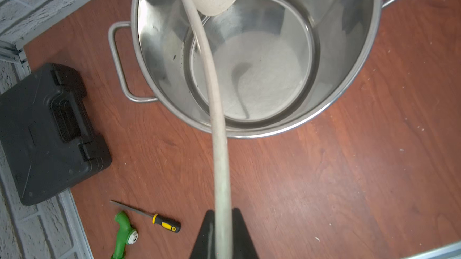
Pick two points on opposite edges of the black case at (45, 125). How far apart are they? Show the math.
Actual size ≈ 22.5 cm
Edges: (27, 76), (69, 187)
Apparent size = √((69 − 27)² + (187 − 76)²) = 119 px
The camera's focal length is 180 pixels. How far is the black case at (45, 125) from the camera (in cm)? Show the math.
Distance = focal length × actual size ÷ apparent size = 180 × 22.5 ÷ 119 = 34.0 cm
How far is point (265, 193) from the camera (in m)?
0.343
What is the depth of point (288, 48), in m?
0.332
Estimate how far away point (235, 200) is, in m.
0.352
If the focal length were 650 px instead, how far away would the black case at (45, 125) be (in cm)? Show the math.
Distance = focal length × actual size ÷ apparent size = 650 × 22.5 ÷ 119 = 122.9 cm
